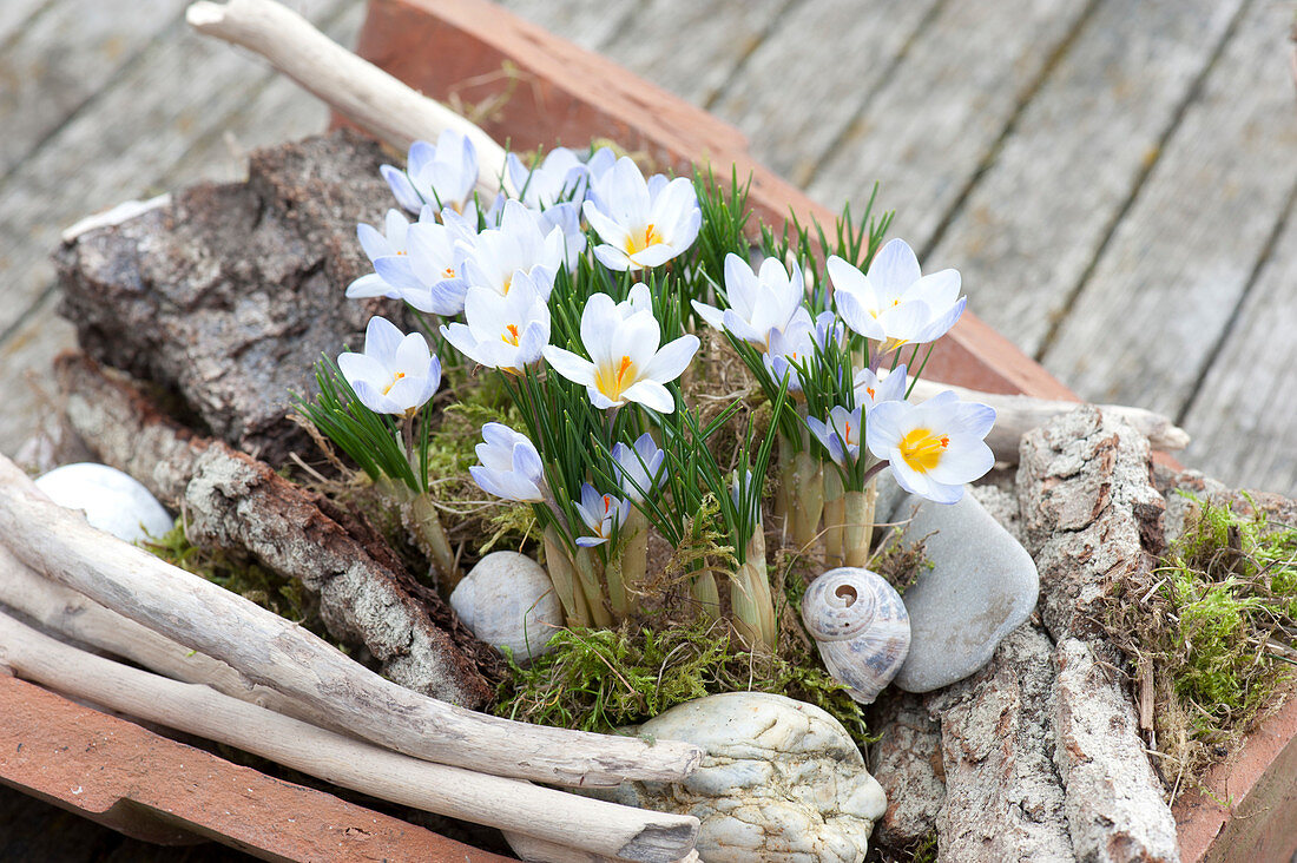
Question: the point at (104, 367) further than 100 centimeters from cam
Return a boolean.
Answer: false

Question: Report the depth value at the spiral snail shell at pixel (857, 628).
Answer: about 44.5 centimeters

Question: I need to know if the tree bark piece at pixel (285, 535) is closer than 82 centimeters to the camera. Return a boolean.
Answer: true

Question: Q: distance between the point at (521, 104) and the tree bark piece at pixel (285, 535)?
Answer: about 24.7 centimeters

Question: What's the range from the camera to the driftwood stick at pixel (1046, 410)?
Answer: about 51.4 centimeters

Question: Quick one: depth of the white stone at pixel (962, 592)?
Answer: about 46.2 centimeters

